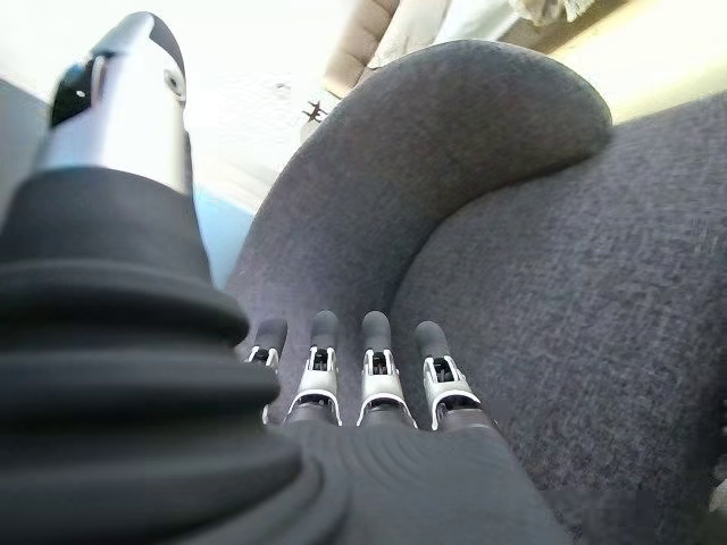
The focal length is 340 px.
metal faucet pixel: No metal faucet visible
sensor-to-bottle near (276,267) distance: No bottle in this image
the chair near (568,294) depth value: 14.2 in
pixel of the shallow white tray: Not visible
